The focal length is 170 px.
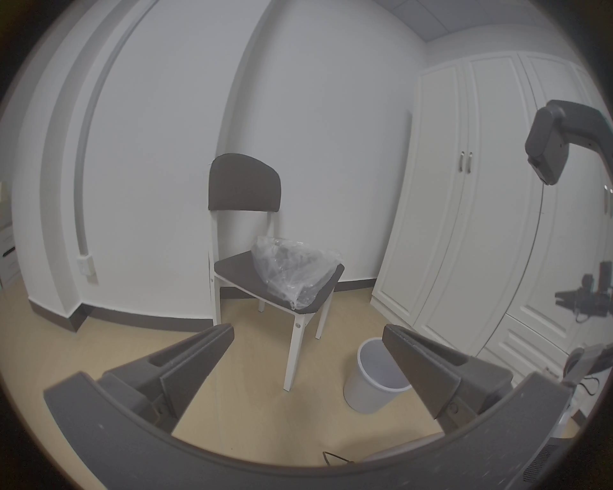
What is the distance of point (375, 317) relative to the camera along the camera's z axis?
103.4 cm

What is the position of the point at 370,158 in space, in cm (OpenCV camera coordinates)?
(45.1, -61.0, 102.1)

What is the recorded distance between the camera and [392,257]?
1.02m

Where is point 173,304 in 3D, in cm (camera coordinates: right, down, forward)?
(-59.4, 26.7, 58.8)

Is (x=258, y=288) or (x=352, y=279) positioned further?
(x=352, y=279)

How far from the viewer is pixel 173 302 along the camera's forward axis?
58.5 centimetres

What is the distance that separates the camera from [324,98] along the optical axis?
78.8 cm

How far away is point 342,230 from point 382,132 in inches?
31.35

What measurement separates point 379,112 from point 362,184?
58.1cm

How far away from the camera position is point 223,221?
0.82 m

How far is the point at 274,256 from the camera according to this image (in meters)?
0.47

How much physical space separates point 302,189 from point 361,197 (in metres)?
0.44

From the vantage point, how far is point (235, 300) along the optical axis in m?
0.98

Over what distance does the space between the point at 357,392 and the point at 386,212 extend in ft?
3.94

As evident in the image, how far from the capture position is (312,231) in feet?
3.44

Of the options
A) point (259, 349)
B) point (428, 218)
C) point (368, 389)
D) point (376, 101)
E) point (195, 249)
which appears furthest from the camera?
point (376, 101)

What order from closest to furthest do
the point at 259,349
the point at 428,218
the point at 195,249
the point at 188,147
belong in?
the point at 188,147
the point at 195,249
the point at 259,349
the point at 428,218

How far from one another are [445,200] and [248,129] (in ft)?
3.61

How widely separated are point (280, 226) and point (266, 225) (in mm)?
89

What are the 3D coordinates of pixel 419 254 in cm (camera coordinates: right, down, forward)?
(65.5, 5.4, 84.0)

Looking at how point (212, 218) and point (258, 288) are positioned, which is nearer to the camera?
point (258, 288)

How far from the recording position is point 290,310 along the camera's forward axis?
38.8 centimetres

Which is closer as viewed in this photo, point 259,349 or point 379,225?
point 259,349
